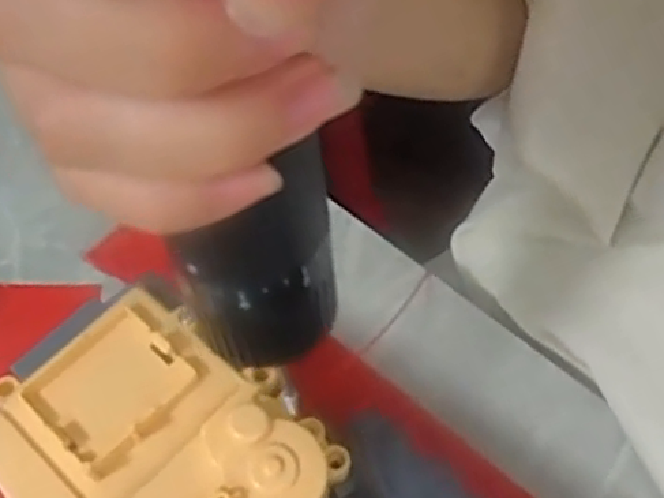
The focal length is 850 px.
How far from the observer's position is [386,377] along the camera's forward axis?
0.30m

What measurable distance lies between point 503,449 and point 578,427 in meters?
0.03

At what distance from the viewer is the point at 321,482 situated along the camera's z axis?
222mm

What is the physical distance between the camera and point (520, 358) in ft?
1.00

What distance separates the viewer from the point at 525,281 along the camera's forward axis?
33.1cm

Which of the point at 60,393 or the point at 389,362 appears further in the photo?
the point at 389,362

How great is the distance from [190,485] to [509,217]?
0.17 metres

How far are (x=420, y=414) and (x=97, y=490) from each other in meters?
0.12

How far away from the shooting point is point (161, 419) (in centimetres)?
23.5

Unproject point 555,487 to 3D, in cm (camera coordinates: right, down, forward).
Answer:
(7.2, 7.7, 28.3)

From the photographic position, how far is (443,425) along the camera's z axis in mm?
293

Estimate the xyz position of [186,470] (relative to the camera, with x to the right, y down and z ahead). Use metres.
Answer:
(-0.040, 0.060, 0.230)

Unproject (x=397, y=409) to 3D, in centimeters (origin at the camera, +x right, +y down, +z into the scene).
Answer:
(2.2, 5.5, 29.4)

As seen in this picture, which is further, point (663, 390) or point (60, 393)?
point (663, 390)

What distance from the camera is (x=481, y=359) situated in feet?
1.00

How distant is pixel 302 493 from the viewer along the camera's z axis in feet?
0.72

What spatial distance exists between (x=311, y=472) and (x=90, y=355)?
7.3 cm

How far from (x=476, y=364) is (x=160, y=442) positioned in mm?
121

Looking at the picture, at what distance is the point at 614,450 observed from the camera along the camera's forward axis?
0.29 meters

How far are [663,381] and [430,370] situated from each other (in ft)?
0.25
